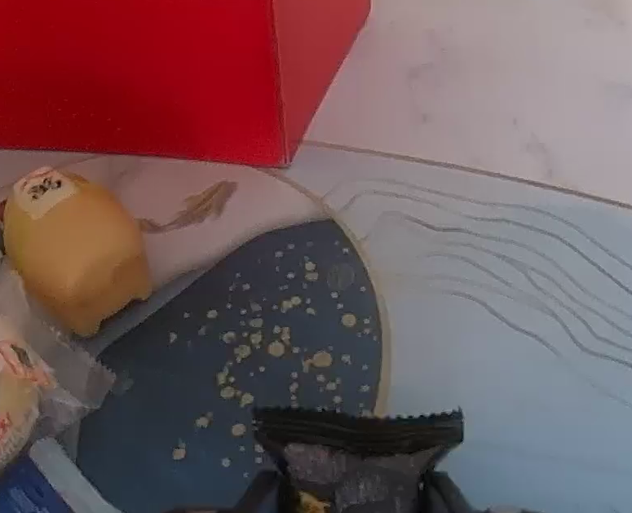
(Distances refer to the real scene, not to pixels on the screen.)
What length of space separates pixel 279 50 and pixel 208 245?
0.087m

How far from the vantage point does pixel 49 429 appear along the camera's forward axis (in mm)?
179

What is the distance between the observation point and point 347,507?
0.393 ft

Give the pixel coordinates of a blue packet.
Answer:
[2,510]

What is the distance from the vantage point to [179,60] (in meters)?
0.253

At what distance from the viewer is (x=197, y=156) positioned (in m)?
0.294

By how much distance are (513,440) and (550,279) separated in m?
0.078

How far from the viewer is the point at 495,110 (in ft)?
1.070

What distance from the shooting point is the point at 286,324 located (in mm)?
219

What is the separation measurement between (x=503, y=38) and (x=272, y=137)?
220 mm

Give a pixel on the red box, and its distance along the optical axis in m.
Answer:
(108, 46), 0.254 m

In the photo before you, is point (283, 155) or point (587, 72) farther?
point (587, 72)

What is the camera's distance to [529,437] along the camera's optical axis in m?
0.181

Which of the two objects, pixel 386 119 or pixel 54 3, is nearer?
pixel 54 3

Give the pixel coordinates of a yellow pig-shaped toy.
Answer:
(75, 250)

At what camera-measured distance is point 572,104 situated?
13.12 inches

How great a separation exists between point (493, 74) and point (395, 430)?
29.0 cm

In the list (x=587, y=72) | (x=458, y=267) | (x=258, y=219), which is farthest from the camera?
(x=587, y=72)

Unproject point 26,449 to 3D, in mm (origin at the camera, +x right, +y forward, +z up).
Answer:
(-93, 171, -58)

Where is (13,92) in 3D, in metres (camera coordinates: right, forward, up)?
(-0.159, 0.286, 0.091)
